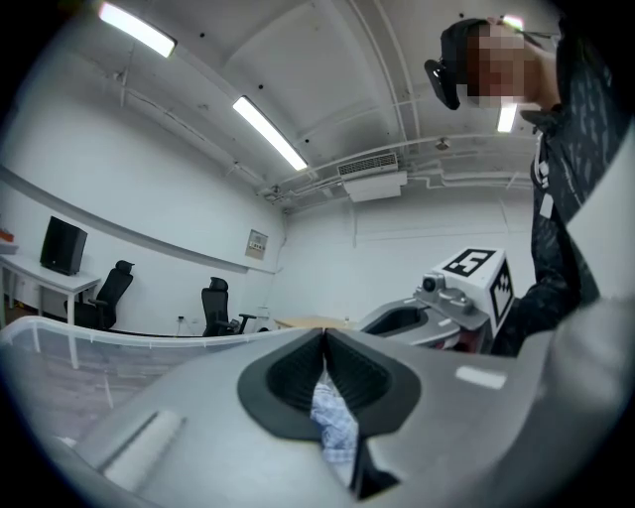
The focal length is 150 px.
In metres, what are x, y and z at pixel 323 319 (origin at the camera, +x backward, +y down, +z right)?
(-2.201, 1.029, 0.039)

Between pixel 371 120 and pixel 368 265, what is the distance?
85.36 inches

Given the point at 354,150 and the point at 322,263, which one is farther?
the point at 322,263

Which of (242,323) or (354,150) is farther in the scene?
(354,150)

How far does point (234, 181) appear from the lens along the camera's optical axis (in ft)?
8.016

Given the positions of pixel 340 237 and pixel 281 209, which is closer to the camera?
pixel 340 237

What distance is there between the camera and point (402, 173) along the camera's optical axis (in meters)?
1.776

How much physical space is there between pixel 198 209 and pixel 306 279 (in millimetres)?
2232

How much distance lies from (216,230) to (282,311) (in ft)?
6.431

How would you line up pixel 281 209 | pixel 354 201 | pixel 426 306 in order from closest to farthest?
1. pixel 426 306
2. pixel 354 201
3. pixel 281 209

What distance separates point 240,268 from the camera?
2654 millimetres

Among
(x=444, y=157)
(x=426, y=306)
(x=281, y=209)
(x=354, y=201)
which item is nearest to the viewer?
(x=426, y=306)

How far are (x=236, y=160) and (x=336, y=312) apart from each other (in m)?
3.019

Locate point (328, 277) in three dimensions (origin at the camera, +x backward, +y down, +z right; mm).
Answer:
(-2653, 427, 134)

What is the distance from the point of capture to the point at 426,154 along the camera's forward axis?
1.671 metres

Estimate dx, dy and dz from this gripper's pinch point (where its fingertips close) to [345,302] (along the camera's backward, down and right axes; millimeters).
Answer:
(-2264, 745, 391)

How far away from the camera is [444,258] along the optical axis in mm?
1823

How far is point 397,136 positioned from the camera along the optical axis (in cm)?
171.2

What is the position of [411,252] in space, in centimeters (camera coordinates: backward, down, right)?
(-210.2, -1.6, 137.8)

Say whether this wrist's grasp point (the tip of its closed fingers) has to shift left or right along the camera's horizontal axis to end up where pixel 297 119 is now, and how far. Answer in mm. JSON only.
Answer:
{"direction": "left", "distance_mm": 354}

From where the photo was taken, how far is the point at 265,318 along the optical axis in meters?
3.025

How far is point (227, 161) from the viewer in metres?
2.120

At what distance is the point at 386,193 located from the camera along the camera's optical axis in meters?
2.241

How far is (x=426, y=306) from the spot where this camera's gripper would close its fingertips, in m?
0.129

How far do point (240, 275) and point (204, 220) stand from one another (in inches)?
46.30

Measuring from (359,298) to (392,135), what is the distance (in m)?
2.528

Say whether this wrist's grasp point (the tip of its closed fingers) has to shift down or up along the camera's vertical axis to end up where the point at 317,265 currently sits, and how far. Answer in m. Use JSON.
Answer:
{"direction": "down", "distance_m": 0.173}
